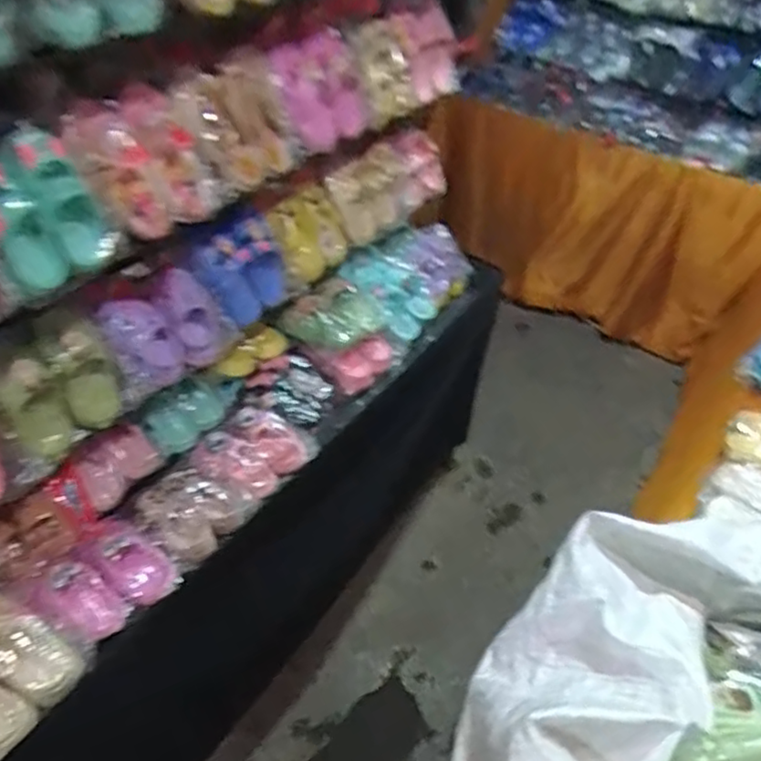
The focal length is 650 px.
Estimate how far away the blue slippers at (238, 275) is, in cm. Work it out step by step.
Edges: (207, 225), (257, 321)
Actual span ≈ 18.8 cm
Span in the image = sqrt((257 - 207)^2 + (321 - 225)^2) = 108 px
Depth = focal length * actual span / span in the image = 650 * 18.8 / 108 = 113.1 cm
